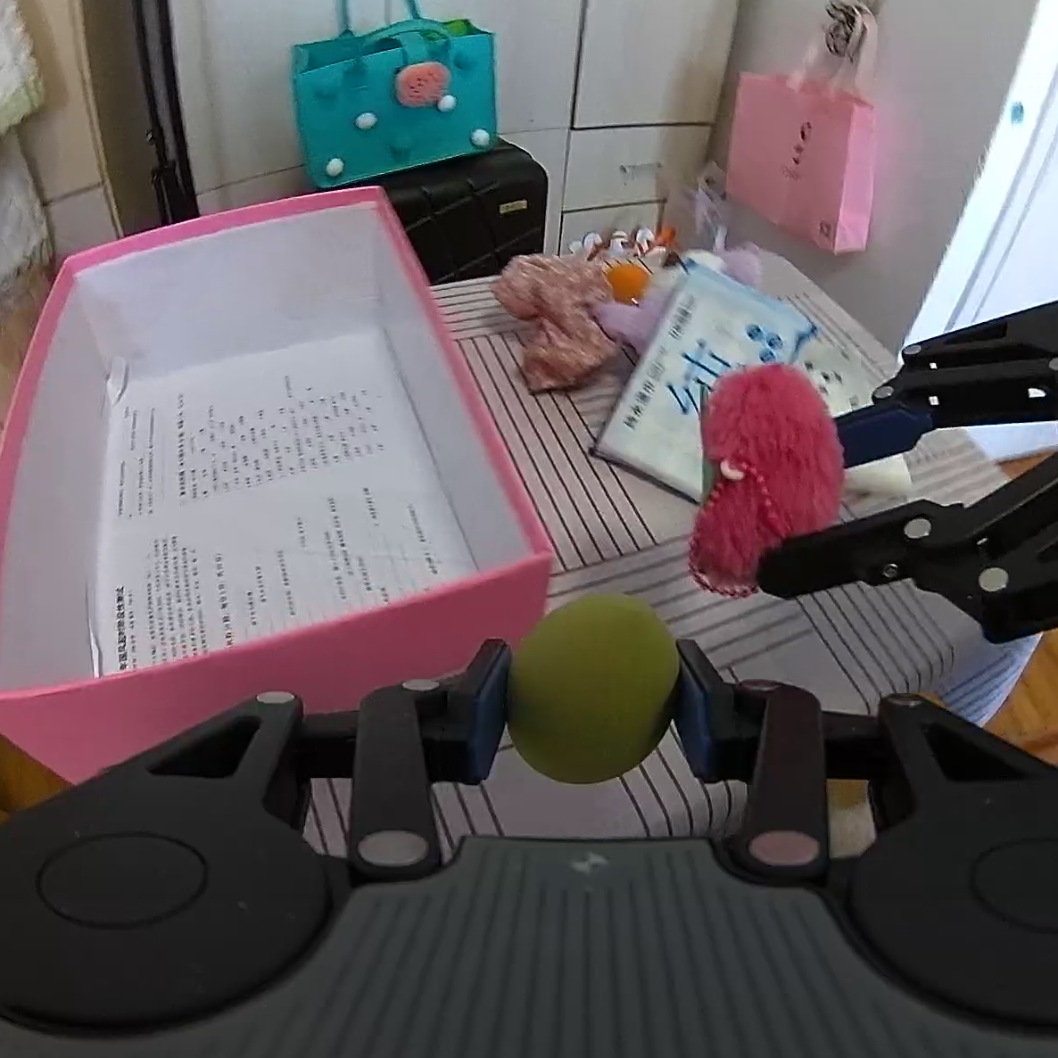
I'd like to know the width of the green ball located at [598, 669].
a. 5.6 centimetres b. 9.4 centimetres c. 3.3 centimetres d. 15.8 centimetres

c. 3.3 centimetres

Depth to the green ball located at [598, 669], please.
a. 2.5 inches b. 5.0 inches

b. 5.0 inches

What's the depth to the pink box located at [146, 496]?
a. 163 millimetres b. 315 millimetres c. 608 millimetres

b. 315 millimetres

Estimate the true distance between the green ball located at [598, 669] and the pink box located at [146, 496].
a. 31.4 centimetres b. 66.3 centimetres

a. 31.4 centimetres

